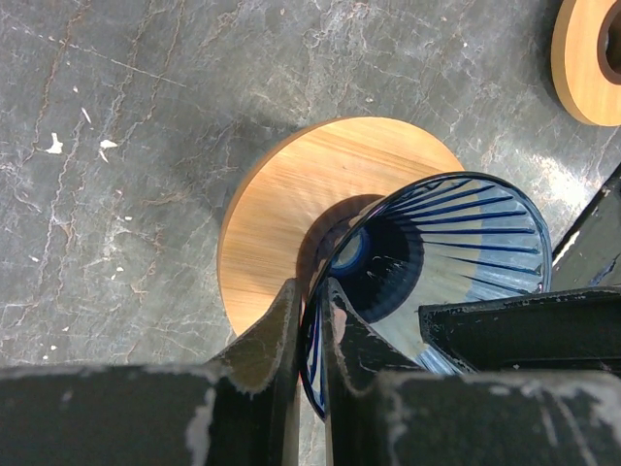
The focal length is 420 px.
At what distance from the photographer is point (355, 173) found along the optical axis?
0.163 metres

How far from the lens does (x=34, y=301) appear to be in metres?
0.238

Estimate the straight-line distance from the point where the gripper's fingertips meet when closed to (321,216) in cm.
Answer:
2.9

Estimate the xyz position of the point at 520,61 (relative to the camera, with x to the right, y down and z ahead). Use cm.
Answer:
(15.3, -12.5, 30.1)

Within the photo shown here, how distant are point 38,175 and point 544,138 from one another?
0.349 metres

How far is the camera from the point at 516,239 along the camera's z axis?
165mm

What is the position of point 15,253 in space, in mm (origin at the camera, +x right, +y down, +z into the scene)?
(-160, 11, 228)

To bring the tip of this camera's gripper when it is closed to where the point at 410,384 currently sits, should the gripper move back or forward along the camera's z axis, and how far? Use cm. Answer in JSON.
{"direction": "back", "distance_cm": 11.7}

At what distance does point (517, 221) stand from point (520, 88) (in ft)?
0.630

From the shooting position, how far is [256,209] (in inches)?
6.10

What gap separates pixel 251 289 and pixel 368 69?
0.566 ft

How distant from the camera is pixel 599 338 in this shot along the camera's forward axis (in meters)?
0.130

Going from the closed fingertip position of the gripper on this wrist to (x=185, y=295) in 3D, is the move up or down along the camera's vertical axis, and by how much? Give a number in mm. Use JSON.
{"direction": "down", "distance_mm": 20}

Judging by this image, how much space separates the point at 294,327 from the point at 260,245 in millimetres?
64

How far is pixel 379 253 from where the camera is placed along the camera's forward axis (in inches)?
7.73

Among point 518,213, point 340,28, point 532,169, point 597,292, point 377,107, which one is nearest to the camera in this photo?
point 597,292

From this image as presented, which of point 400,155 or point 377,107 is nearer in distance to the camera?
point 400,155

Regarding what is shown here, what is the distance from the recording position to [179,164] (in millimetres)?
243

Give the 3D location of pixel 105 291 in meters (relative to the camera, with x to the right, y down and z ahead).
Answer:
(-0.122, 0.035, 0.249)

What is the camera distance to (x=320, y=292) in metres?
0.126

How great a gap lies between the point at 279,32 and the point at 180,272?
154 millimetres

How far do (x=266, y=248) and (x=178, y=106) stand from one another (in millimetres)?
121

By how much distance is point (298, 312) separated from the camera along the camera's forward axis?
0.362 ft

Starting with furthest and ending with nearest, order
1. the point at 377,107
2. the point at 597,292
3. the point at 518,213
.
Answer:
the point at 377,107, the point at 518,213, the point at 597,292

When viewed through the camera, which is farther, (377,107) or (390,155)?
(377,107)

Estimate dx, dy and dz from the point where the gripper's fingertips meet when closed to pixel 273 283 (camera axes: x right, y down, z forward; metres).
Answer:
(-0.015, 0.001, 0.014)

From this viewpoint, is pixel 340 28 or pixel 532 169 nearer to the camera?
pixel 340 28
